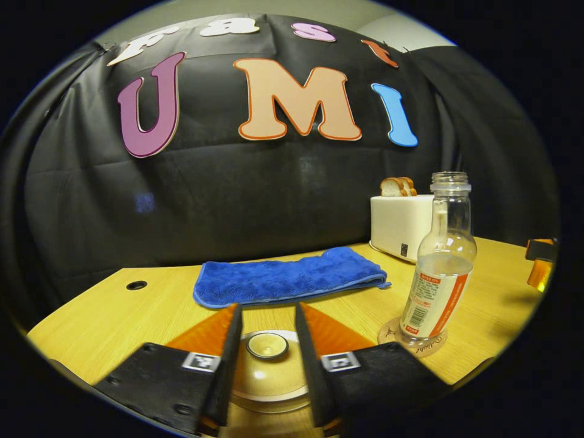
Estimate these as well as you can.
Q: Say whether the surface at 255,118 sits closer to the lens than the coaster at 390,336 does. True or false?
A: False
Q: Between the folded blue towel at 288,281 and the surface at 352,150, which is nearer the lens?
A: The folded blue towel at 288,281
Q: Tell me the distance from the viewpoint to the surface at 216,175. [mm]
A: 421 millimetres
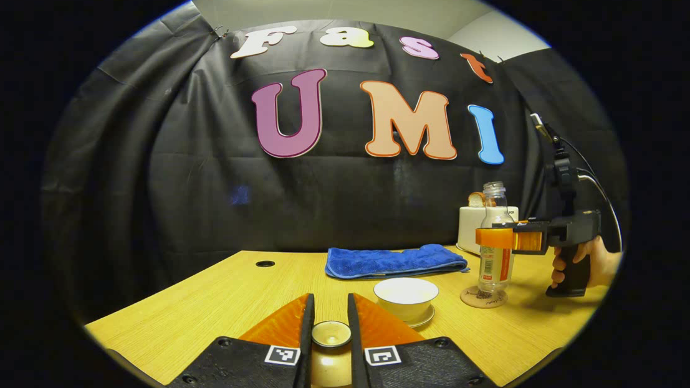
Q: Tell me the distance from the viewpoint to the surface at 367,184. [mm]
A: 602 millimetres
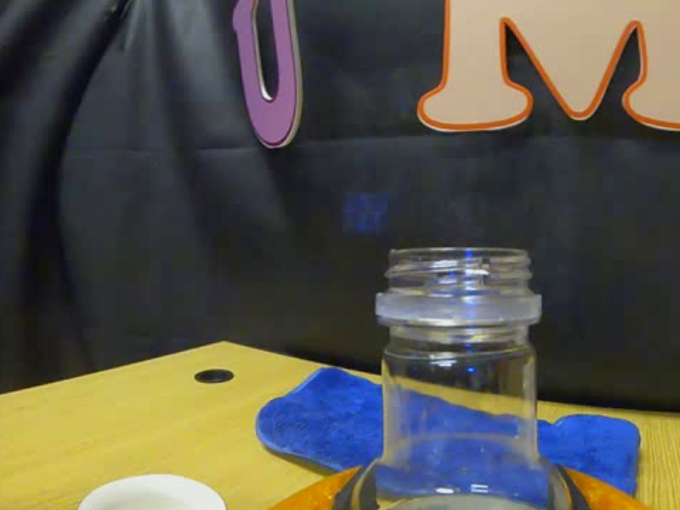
Q: Tell me the distance from the viewpoint to the surface at 328,411. [mm]
A: 388 millimetres
